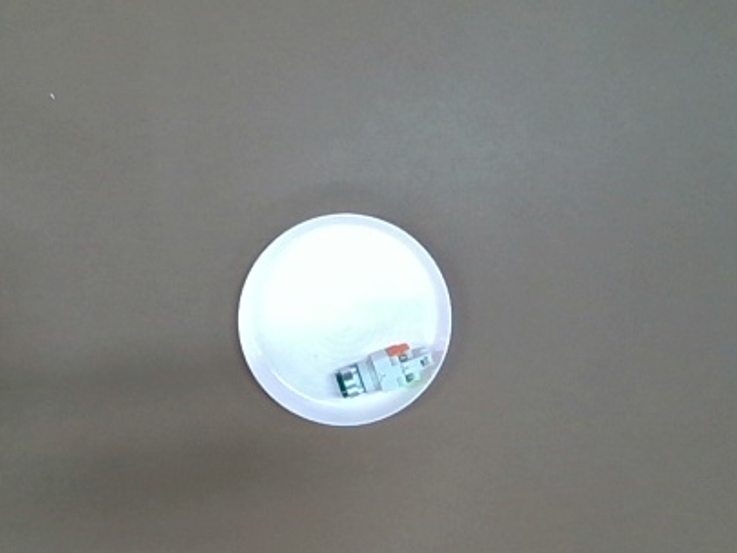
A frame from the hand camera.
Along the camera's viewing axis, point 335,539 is six hundred thirty-seven millimetres out.
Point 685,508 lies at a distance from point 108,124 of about six hundred twenty-four millimetres.
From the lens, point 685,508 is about six hundred fifty-five millimetres away.
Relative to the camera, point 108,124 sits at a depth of six hundred six millimetres.
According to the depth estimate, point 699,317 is six hundred forty-six millimetres from the camera.
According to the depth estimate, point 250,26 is six hundred ten millimetres from the camera.
